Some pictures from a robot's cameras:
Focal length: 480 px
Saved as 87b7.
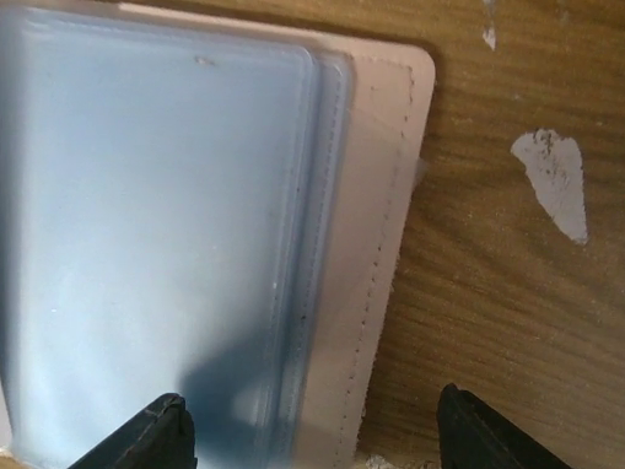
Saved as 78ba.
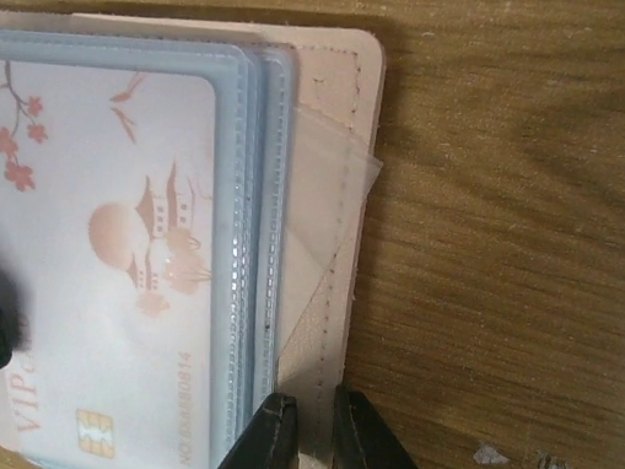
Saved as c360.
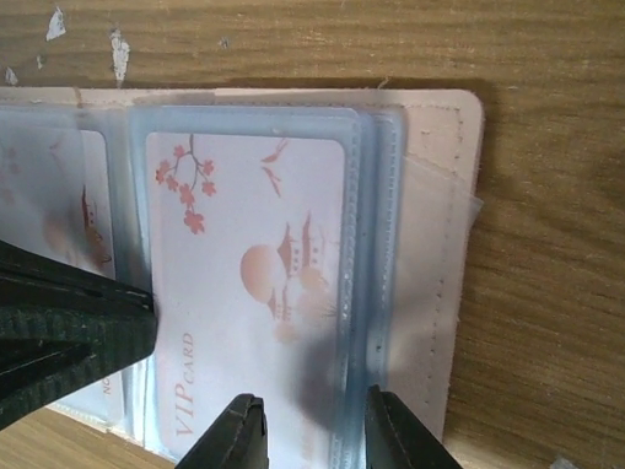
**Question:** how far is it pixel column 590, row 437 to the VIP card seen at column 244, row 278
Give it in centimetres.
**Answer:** 7.7 centimeters

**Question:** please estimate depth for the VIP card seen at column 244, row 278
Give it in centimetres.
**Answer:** 10.6 centimeters

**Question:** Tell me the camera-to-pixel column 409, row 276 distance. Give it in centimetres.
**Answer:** 9.7 centimeters

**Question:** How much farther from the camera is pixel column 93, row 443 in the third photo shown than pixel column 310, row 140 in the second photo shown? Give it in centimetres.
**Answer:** 7.9 centimeters

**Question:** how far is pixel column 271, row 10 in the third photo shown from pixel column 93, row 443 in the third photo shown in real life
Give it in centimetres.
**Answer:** 14.6 centimeters

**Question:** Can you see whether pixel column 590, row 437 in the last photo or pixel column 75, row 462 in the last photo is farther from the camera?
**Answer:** pixel column 75, row 462 in the last photo

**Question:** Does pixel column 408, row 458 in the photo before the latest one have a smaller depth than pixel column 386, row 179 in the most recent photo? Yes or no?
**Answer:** yes

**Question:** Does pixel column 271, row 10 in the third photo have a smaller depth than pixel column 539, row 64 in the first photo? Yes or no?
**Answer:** no

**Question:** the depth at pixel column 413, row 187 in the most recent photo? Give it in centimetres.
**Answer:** 9.5 centimeters

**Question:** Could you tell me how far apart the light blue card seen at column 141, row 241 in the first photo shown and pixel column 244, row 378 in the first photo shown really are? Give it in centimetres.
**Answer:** 3.6 centimeters

